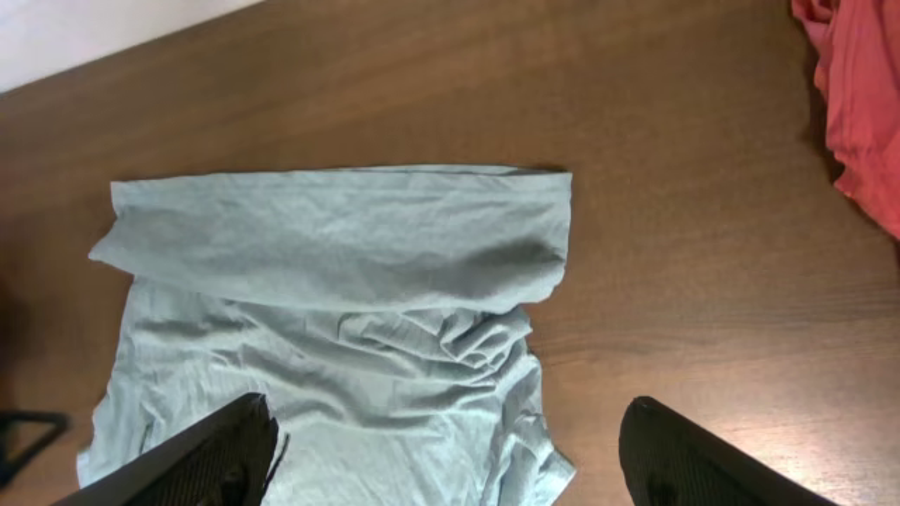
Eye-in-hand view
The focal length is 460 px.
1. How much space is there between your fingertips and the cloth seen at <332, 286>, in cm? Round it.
38
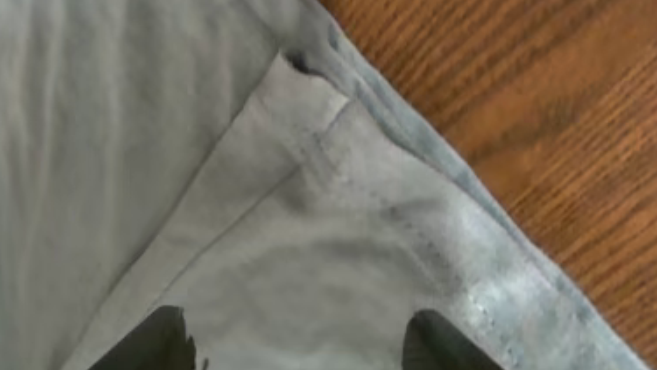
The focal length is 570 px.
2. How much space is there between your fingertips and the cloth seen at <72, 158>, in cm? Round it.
14
